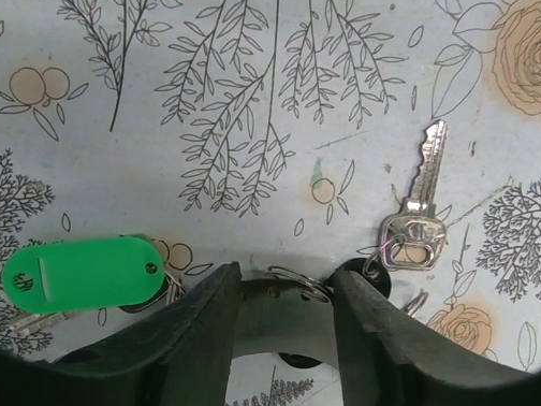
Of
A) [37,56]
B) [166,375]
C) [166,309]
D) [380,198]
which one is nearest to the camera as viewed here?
[166,375]

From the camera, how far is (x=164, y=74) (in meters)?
0.140

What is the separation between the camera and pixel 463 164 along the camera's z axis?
0.158 m

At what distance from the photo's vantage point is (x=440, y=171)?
0.158 meters

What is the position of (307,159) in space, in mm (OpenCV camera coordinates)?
(12, -14, 151)

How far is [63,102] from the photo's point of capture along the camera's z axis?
138 millimetres

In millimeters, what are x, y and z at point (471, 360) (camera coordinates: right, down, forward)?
(34, 27, 75)

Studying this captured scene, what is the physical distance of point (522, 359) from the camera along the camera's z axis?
7.06 inches

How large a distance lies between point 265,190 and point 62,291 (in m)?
0.070

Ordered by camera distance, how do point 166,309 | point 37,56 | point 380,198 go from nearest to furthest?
point 166,309 → point 37,56 → point 380,198

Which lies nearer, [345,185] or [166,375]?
[166,375]

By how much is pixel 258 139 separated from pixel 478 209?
0.083 m

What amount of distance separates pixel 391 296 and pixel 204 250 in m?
0.070

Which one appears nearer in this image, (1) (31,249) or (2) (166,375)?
(2) (166,375)

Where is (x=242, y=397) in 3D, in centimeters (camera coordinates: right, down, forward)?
(-1.0, 7.1, 16.6)

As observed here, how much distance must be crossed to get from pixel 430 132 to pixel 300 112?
45 millimetres

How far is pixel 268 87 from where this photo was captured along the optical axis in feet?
0.475

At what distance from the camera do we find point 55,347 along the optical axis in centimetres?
15.3

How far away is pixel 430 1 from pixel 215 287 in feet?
0.362

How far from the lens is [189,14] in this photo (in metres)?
0.138

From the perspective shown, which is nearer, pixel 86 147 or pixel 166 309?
pixel 166 309

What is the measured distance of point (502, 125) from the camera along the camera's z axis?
0.157 m

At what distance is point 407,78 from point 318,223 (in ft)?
0.182
